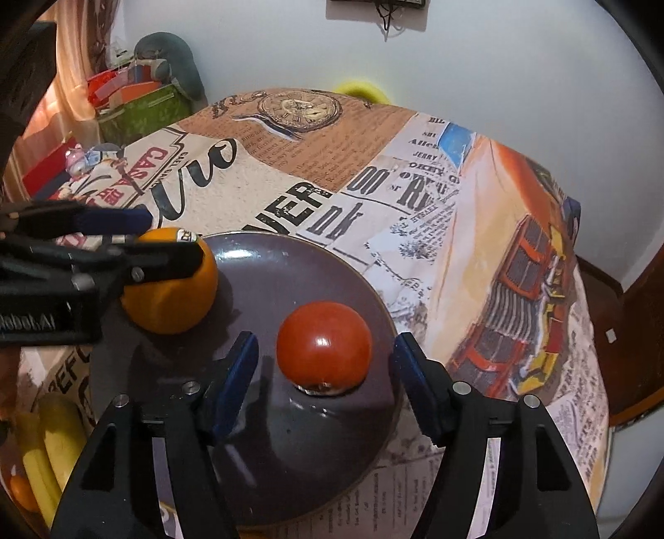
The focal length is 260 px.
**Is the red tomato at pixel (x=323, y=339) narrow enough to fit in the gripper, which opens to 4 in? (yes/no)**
Yes.

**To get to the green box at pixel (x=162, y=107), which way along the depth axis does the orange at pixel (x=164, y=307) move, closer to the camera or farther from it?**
Farther.

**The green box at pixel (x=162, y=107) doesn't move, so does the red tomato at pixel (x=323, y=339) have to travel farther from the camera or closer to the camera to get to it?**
Farther.

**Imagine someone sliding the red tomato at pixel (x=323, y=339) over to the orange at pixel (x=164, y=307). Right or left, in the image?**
Left.

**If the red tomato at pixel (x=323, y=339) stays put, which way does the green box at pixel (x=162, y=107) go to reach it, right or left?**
Right.

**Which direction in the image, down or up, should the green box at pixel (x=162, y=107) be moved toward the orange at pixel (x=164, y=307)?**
Down.

